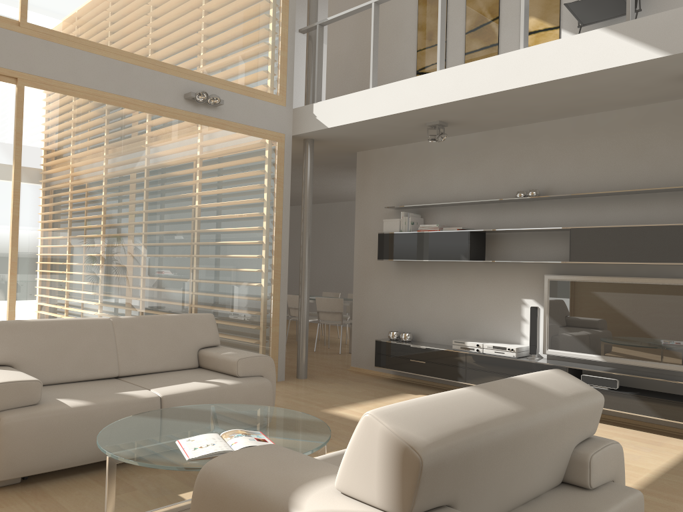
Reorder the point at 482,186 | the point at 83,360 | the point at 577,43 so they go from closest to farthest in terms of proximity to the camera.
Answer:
the point at 83,360 < the point at 577,43 < the point at 482,186

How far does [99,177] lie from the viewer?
5026 millimetres

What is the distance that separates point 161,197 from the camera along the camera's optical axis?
5.44 m

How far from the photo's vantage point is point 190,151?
565 centimetres

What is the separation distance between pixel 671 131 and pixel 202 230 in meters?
4.23

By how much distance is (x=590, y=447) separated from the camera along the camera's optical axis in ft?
7.62

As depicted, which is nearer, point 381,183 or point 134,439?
point 134,439

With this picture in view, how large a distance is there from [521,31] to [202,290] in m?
3.64

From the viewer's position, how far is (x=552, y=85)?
4.54 metres

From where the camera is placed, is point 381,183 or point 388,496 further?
point 381,183

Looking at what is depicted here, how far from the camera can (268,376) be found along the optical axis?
4.52 meters

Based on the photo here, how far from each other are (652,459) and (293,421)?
2537 mm

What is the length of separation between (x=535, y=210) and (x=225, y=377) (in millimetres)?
3291

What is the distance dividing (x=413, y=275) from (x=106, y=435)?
4243 millimetres

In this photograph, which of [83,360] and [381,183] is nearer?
[83,360]

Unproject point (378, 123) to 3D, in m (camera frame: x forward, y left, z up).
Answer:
(5.89, -0.37, 1.32)

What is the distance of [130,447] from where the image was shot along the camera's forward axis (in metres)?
2.80

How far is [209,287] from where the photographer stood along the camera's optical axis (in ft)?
19.0

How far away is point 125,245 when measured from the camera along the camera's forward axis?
5.19 metres

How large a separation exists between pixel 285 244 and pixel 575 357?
3.14 m

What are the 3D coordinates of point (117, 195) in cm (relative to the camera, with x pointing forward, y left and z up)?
(514, 195, 53)

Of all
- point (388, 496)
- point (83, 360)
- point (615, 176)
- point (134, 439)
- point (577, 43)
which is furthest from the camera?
point (615, 176)

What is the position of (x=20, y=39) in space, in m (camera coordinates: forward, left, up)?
(4.58, 2.49, 1.68)
